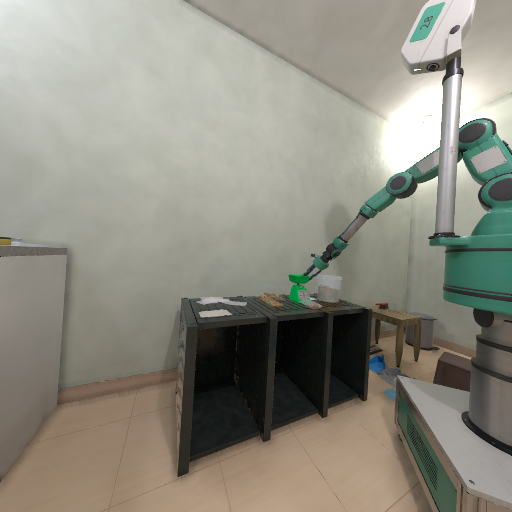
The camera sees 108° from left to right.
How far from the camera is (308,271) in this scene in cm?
137.5

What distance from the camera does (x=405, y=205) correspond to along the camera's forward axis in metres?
2.471

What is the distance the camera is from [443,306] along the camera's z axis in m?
2.171

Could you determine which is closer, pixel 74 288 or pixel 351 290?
pixel 74 288

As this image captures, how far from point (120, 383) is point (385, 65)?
326.8cm

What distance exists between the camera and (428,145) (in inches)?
94.13

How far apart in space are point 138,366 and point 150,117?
5.476 feet

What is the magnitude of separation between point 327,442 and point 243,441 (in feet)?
1.410

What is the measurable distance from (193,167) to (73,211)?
77.4 centimetres

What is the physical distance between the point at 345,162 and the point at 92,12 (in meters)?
2.185

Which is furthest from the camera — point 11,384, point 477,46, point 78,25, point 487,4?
point 477,46

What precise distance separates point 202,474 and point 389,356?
6.281 feet

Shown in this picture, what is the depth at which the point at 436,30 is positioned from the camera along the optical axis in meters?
0.751

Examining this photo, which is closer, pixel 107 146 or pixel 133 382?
pixel 107 146

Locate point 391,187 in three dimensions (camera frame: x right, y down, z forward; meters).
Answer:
(0.720, -0.364, 0.976)

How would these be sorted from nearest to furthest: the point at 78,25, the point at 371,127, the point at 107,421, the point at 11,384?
1. the point at 11,384
2. the point at 107,421
3. the point at 78,25
4. the point at 371,127

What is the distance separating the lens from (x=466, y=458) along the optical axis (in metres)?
0.590

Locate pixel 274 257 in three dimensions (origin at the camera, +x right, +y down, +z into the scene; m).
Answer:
(0.166, 0.013, 1.647)

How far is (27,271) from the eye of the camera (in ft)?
2.549

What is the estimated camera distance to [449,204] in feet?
2.322

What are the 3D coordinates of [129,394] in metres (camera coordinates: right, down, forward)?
(-0.806, 0.883, 1.170)

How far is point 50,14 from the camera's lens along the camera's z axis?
3.350 ft

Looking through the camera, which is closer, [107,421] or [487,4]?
[107,421]
